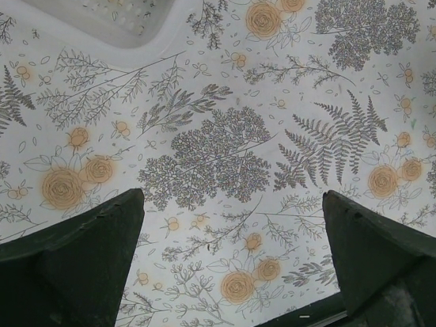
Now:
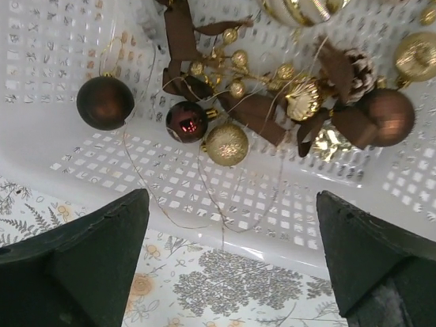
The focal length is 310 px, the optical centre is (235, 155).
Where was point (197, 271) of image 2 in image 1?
[167, 155]
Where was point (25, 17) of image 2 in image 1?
out of view
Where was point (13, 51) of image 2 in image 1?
out of view
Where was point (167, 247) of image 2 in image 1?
[139, 125]
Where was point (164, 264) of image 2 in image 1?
[132, 145]
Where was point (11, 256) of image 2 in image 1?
on the gripper
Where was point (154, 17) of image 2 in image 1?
out of view
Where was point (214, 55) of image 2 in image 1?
out of view
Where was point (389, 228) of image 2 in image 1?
on the gripper
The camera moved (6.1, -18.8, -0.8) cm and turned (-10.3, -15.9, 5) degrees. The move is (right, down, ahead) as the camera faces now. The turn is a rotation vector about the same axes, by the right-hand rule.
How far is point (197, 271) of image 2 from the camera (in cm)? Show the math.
Same point in image 1: (167, 155)
Lens distortion: small
Without the rotation = (167, 155) rotated by (10.3, 15.9, -5) degrees = (252, 101)
Shift in y = 101 - 271 = -170 px
Pixels from centre = 101 - 155 = -54 px
Depth = (focal length · move down - pixels from centre · move ahead) / shift = (310 · (-18.8) - (-54) · (-0.8)) / (-170) = (-5828 - 43.2) / (-170) = -5871.2 / (-170) = 34.5 cm
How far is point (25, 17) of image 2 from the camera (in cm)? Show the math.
Same point in image 1: out of view, so can't triangulate
Depth ≈ 20.2 cm
